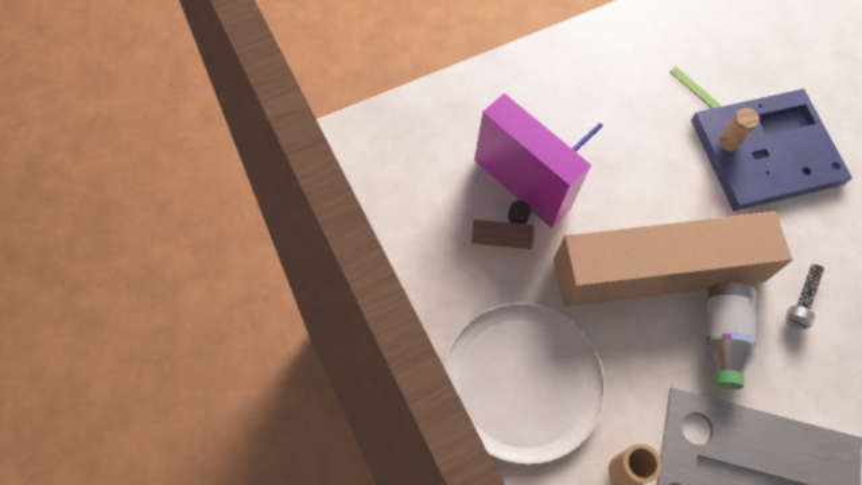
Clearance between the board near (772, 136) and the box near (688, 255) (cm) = 3.4
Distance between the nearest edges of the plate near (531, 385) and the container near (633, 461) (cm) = 3.4
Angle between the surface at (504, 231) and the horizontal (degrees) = 0
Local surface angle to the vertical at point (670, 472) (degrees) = 90
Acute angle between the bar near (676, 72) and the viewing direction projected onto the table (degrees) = 46
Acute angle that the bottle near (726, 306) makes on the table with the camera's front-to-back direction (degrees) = 6
